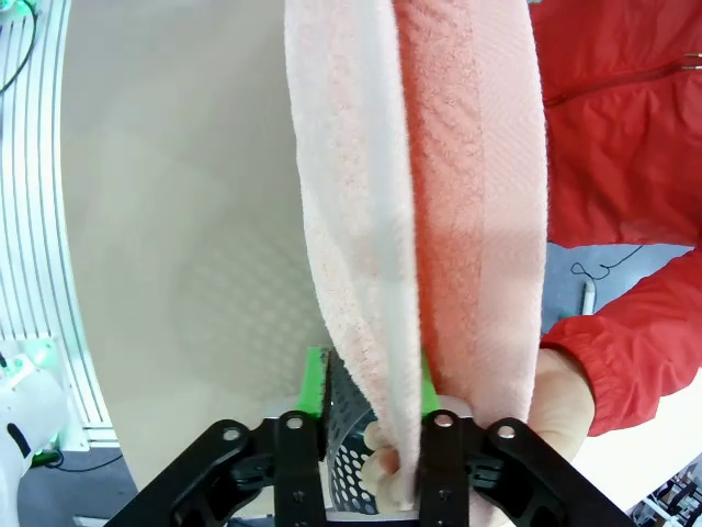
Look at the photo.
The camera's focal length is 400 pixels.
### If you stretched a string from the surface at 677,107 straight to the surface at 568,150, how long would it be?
Roughly 15.9 centimeters

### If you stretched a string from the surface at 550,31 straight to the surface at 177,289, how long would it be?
Roughly 58.9 centimeters

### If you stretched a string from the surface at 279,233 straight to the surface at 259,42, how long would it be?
Roughly 24.6 centimeters

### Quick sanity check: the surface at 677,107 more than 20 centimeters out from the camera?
Yes

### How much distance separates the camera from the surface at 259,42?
Roughly 42.7 centimeters

